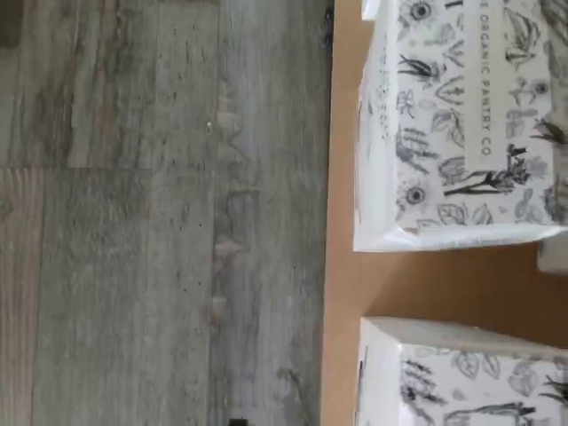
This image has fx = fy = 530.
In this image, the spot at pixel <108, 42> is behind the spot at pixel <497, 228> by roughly 27.5cm.
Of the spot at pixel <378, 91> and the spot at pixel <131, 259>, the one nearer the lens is the spot at pixel <378, 91>.
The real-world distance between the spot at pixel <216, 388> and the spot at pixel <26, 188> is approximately 23.2cm.
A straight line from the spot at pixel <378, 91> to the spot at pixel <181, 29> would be 28.8cm long.
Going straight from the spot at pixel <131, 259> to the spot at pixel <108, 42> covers 19.0cm.
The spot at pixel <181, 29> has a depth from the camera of 46.9cm.
